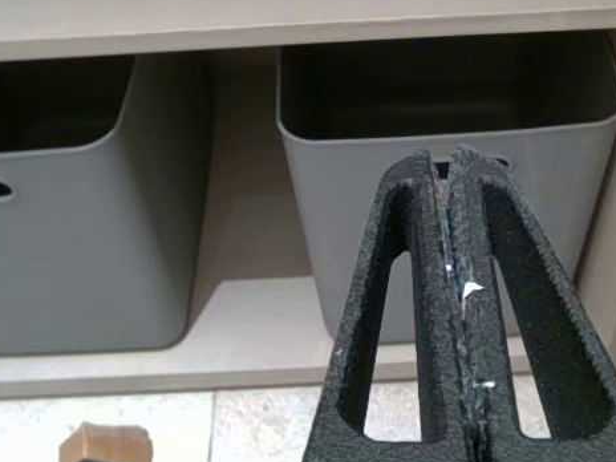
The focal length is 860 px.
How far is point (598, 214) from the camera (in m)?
0.715
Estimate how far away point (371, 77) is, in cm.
91.3
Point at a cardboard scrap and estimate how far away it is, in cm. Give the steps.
Position in the image: (100, 446)
Endpoints: (59, 453), (151, 443)
Apparent size = sqrt((151 - 59)^2 + (453 - 443)^2) = 93 px
Actual size ≈ 8.7 cm
Distance = focal length * actual size / apparent size = 860 * 8.7 / 93 = 80.5 cm
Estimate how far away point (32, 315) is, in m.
0.784
